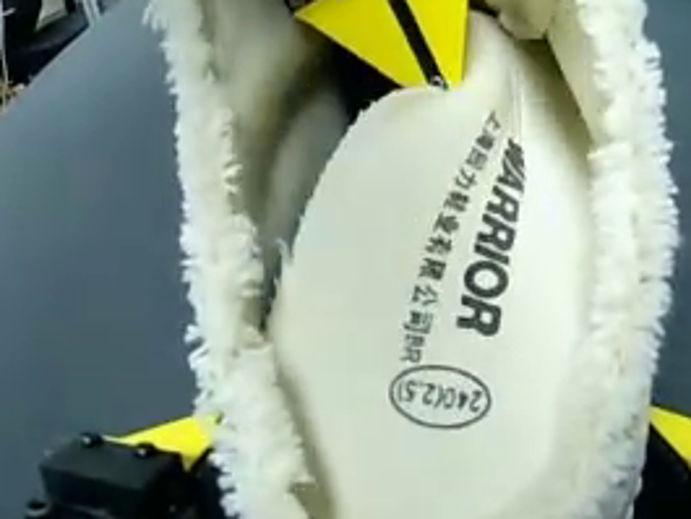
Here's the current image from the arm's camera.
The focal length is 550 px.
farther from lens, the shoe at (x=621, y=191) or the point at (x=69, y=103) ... The point at (x=69, y=103)
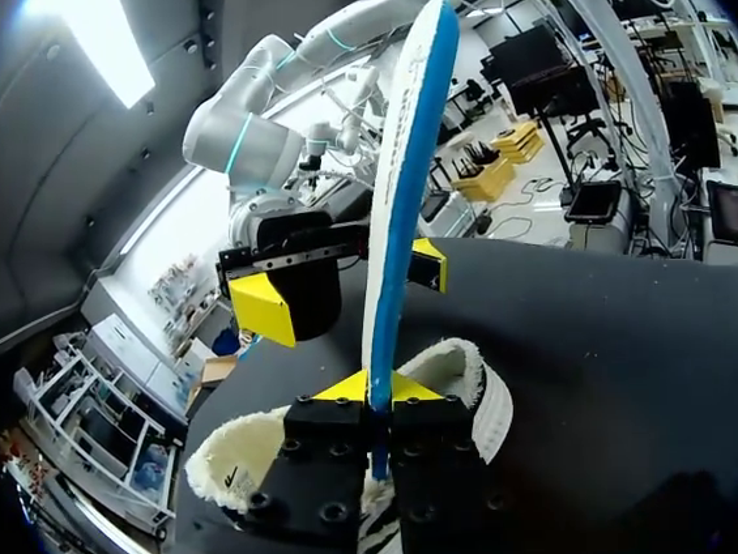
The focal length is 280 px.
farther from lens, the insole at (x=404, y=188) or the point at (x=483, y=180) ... The point at (x=483, y=180)
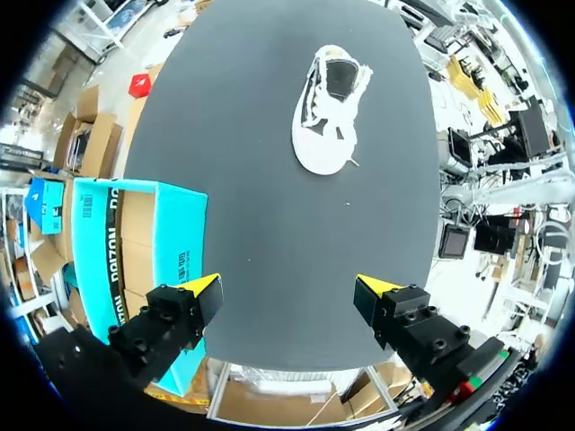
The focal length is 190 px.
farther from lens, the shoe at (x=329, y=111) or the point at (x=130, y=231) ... The point at (x=130, y=231)
